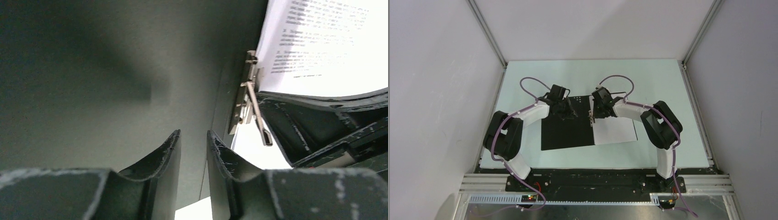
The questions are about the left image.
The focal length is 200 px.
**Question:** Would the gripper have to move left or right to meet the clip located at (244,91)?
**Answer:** Right

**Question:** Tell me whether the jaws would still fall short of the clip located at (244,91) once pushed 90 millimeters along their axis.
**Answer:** No

